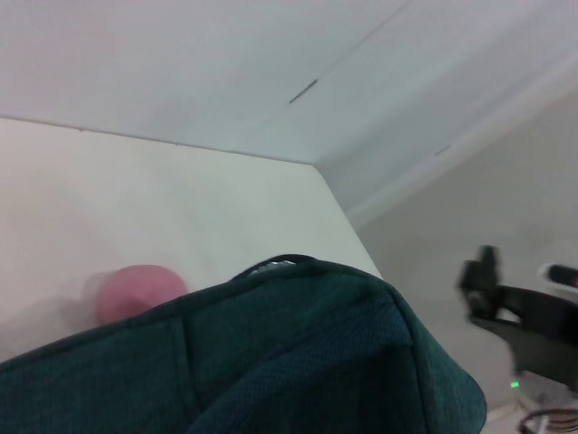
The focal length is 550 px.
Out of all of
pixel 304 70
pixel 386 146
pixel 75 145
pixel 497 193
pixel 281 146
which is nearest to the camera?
pixel 75 145

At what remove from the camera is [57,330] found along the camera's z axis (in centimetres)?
37.2

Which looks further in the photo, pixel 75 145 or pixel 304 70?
pixel 304 70

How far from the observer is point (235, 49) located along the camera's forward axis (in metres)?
0.486

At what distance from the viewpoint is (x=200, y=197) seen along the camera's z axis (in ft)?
1.965

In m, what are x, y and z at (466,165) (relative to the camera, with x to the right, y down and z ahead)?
(0.461, -0.135, 1.392)

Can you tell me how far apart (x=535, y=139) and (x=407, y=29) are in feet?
2.831

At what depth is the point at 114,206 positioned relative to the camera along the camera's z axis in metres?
0.480

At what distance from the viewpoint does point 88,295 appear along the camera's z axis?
1.336ft

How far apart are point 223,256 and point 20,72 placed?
0.263m

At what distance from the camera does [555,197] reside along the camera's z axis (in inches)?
52.23

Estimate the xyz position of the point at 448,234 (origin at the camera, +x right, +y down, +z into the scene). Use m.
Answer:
(0.425, 0.039, 1.423)

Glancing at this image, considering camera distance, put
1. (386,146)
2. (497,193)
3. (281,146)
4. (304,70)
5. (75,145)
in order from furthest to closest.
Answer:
1. (497,193)
2. (386,146)
3. (281,146)
4. (304,70)
5. (75,145)

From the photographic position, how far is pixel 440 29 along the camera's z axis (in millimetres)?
645

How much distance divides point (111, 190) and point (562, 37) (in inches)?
30.27

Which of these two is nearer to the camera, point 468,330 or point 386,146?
point 386,146

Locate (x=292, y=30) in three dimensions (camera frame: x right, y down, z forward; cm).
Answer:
(0.8, -17.1, 50.0)

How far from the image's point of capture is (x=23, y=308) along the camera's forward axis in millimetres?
359

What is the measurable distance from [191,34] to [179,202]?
0.597 feet

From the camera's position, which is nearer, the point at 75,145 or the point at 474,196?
the point at 75,145

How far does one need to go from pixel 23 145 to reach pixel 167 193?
0.494ft

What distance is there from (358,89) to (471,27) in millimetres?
157

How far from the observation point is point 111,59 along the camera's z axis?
16.62 inches
